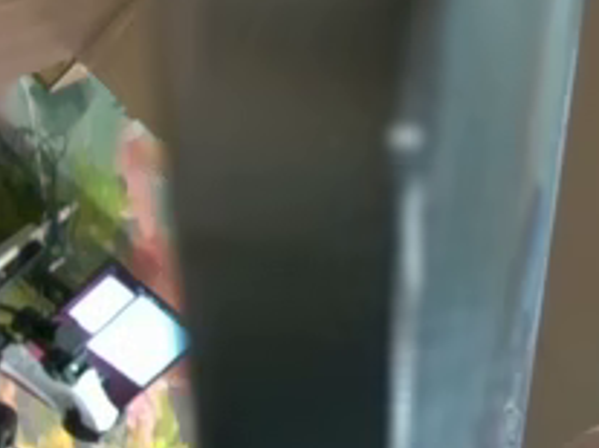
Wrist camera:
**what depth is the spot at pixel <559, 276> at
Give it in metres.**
0.939 metres from the camera.

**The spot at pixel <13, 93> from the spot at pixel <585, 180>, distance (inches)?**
The distance is about 72.2 inches.

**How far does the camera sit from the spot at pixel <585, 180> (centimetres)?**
89.6 centimetres.

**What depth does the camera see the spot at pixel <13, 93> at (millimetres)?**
2454 millimetres from the camera.

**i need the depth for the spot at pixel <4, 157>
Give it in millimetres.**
Roughly 2474 millimetres from the viewpoint.

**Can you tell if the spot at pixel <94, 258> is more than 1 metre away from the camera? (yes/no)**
Yes.

